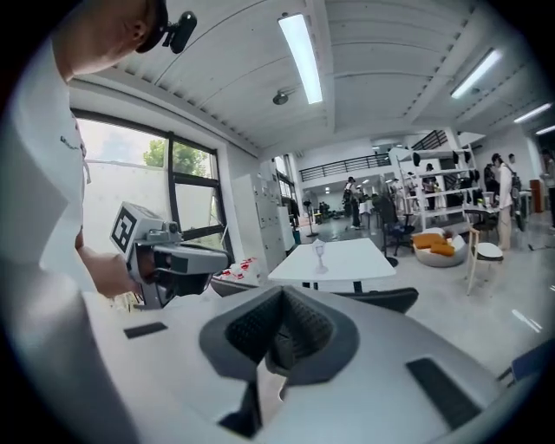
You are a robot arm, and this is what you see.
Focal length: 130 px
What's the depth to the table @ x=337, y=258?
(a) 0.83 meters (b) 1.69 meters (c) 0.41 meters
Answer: a
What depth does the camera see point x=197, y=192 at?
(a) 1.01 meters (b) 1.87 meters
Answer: b
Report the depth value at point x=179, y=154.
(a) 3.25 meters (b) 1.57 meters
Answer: b
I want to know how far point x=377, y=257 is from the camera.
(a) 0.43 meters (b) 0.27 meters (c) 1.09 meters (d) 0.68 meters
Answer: d
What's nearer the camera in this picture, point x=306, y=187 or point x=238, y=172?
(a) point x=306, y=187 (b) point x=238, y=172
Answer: b
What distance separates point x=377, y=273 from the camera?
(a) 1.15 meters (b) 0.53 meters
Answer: b
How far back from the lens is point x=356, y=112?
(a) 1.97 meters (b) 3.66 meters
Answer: a
